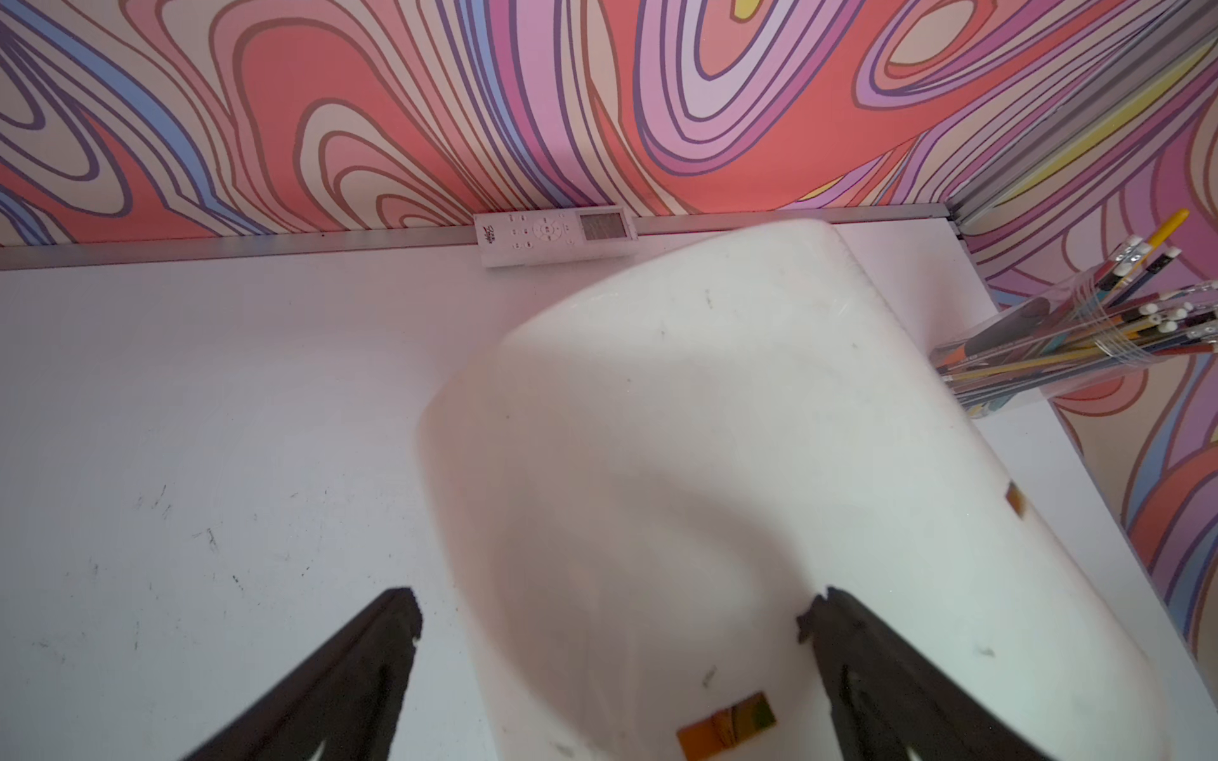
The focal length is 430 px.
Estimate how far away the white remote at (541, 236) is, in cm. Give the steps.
Actual span ≈ 15.1 cm
Endpoints: (477, 241), (635, 230)
Span in pixels = sqrt((635 - 477)^2 + (241 - 230)^2) = 158 px
Depth = focal length * actual span / span in pixels = 430 * 15.1 / 158 = 41.1 cm
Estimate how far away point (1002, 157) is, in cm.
53.7
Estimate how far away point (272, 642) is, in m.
0.269
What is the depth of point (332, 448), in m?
0.315
